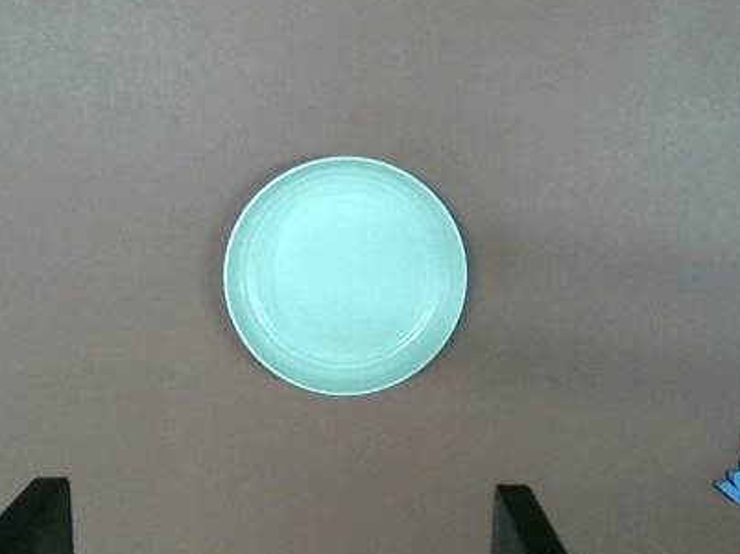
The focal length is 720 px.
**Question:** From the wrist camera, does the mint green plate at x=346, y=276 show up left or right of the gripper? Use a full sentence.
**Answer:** For alignment with the mint green plate at x=346, y=276, the direction of travel is right.

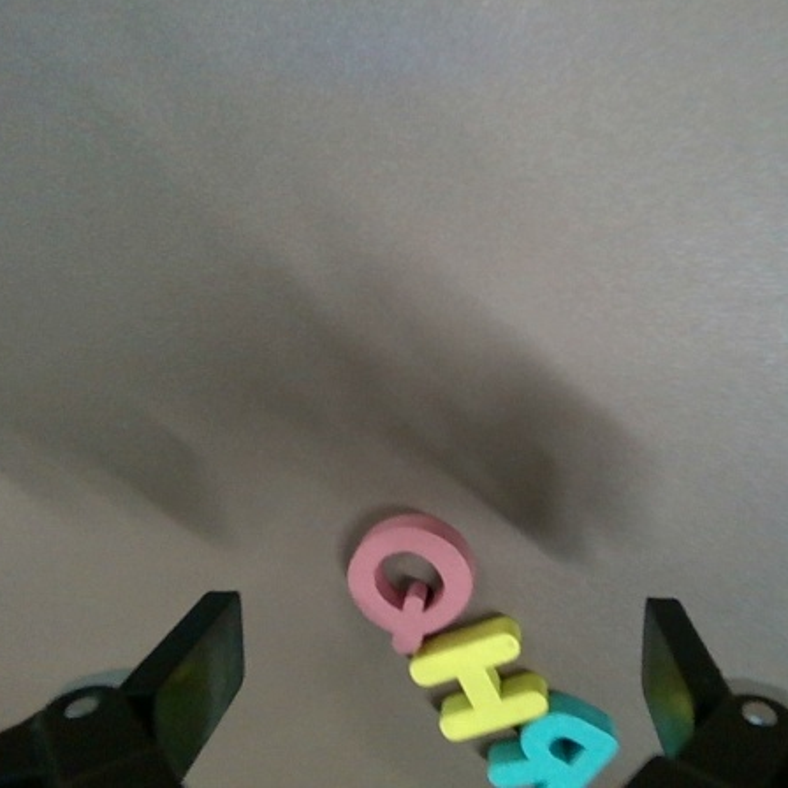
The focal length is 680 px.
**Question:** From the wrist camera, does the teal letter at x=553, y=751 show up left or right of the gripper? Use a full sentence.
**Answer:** For alignment with the teal letter at x=553, y=751, the direction of travel is right.

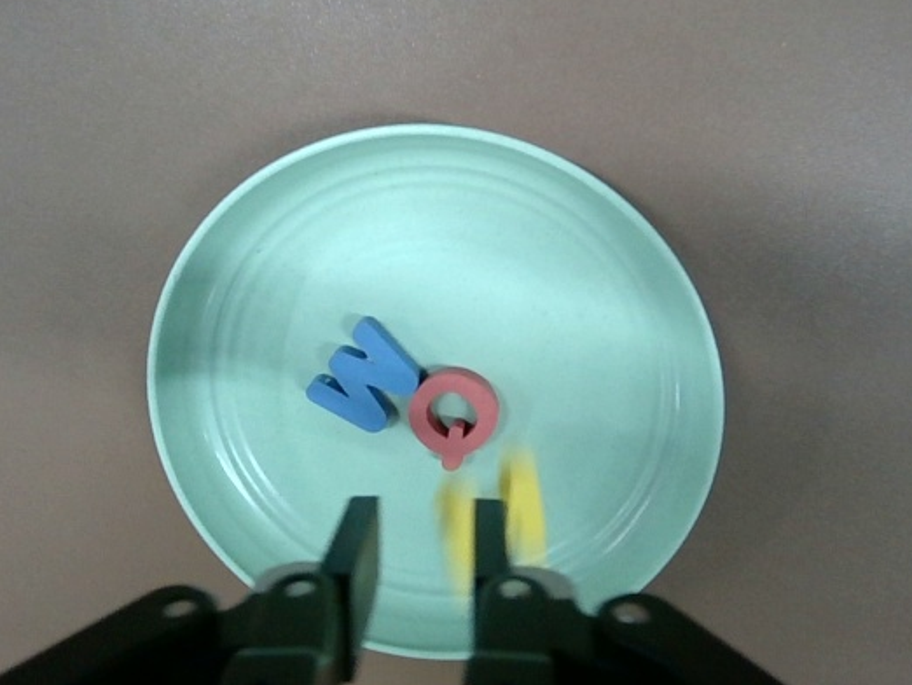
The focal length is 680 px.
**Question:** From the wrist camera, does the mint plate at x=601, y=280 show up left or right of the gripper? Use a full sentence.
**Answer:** For alignment with the mint plate at x=601, y=280, the direction of travel is right.

